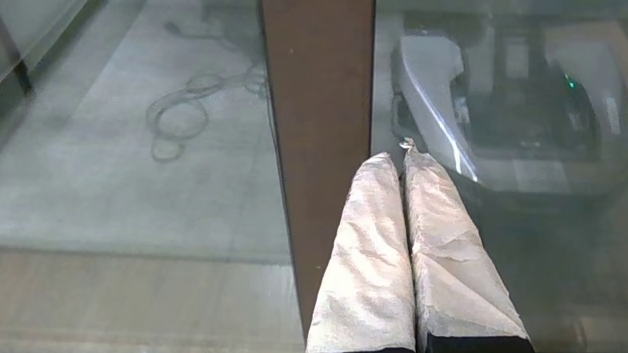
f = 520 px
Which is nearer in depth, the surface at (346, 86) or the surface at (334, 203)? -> The surface at (346, 86) is nearer the lens.
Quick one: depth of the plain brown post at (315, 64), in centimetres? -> The plain brown post at (315, 64) sits about 38.2 centimeters away.
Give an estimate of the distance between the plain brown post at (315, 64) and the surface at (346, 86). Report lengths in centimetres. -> The distance is about 2.9 centimeters.
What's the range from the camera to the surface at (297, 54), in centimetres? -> It's about 37.6 centimeters away.
